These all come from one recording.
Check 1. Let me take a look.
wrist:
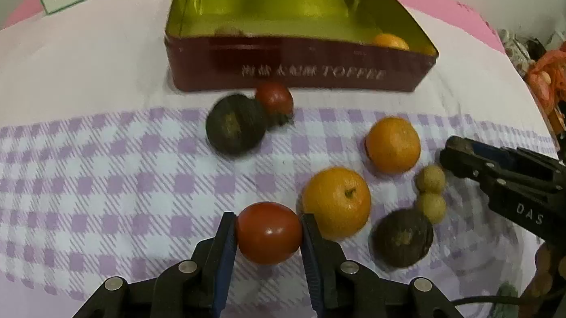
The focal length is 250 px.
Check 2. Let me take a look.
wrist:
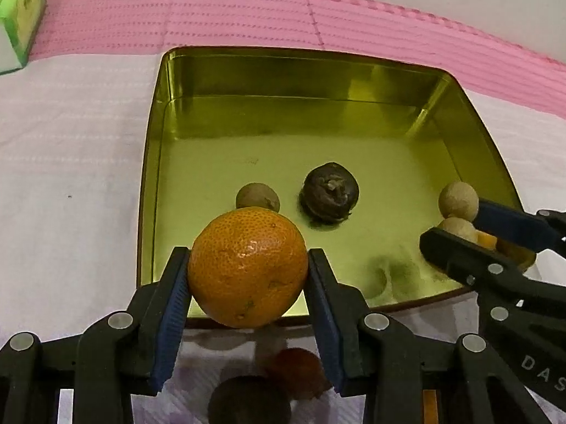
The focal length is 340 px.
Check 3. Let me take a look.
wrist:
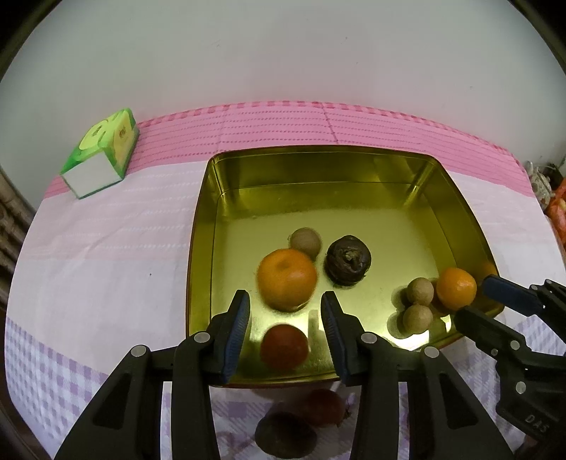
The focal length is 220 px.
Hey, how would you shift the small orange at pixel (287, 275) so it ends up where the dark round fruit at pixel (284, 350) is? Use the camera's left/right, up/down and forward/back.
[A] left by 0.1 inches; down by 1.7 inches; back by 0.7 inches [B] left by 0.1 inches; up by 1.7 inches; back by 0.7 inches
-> [A] left by 0.1 inches; down by 1.7 inches; back by 0.7 inches
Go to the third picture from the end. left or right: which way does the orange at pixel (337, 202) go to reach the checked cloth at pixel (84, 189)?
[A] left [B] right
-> [A] left
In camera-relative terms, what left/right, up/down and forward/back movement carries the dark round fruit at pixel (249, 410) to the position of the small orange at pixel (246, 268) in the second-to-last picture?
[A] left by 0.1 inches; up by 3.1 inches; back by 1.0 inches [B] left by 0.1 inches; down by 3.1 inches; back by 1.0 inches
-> [A] left by 0.1 inches; up by 3.1 inches; back by 1.0 inches
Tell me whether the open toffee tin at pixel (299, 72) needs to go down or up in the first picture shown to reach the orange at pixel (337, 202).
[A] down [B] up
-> [A] down
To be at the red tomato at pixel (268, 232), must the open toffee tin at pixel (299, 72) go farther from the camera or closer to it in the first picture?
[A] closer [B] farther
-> [A] closer
